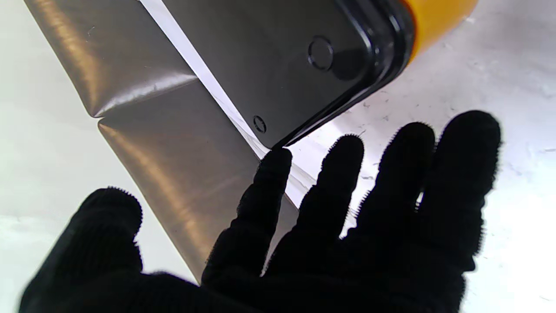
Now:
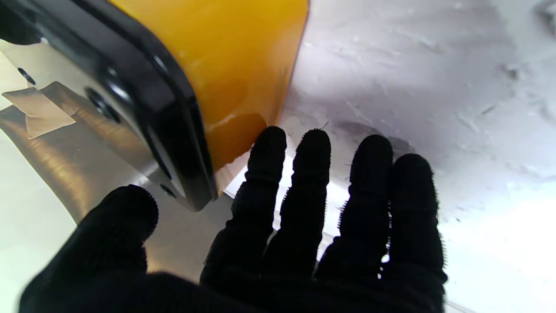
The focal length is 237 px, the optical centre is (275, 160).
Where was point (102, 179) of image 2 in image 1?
[116, 70]
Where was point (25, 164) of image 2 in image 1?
[30, 20]
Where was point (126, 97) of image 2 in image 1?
[366, 46]
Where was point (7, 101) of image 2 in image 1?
out of view
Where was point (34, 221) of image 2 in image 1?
[36, 87]
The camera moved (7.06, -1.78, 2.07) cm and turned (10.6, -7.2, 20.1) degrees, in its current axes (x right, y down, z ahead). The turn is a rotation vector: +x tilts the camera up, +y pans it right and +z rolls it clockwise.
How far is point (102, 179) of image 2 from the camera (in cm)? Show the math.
Same point in image 1: (116, 70)
Lens distortion: small
Corrected for the turn = (116, 70) rotated by (-10.6, 7.2, -20.1) degrees = (148, 169)
Disparity in x = 148 - 102 = 46 px
Pixels from centre = 148 - 275 = -127 px
Depth = (focal length * move right - pixels from centre * move ahead) / disparity = (237 * 7.06 - (-127) * 2.07) / 46 = (1673.22 - (-262.89)) / 46 = 1936.11 / 46 = 42.1 cm
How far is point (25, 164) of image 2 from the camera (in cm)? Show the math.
Same point in image 1: (30, 20)
Lens distortion: too large to triangulate
Estimated depth: about 43.0 cm
